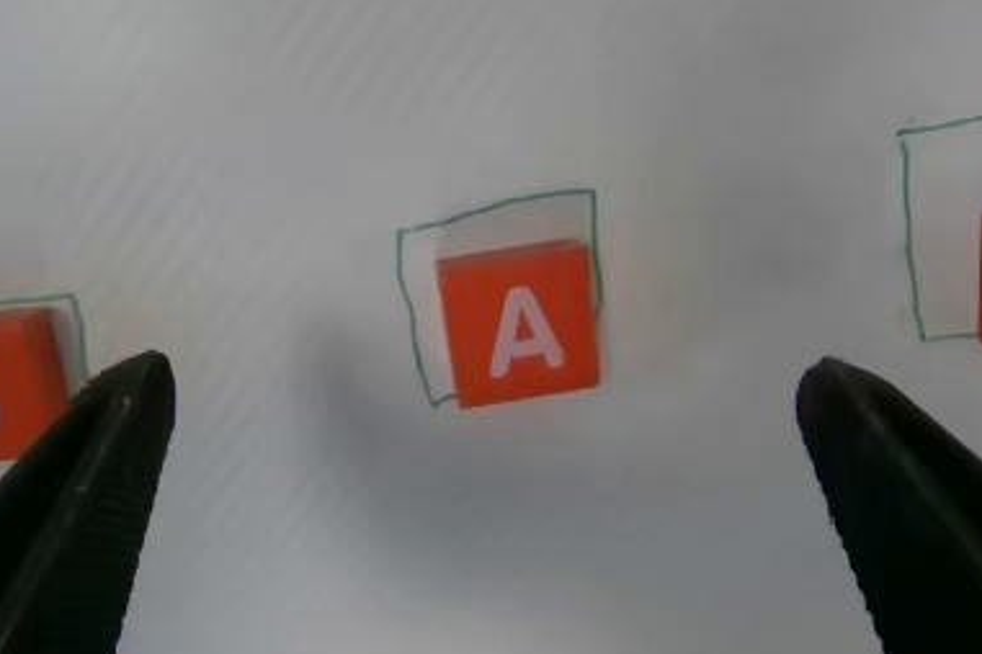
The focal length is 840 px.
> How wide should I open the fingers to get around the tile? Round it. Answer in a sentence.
I'd say 1 inch.
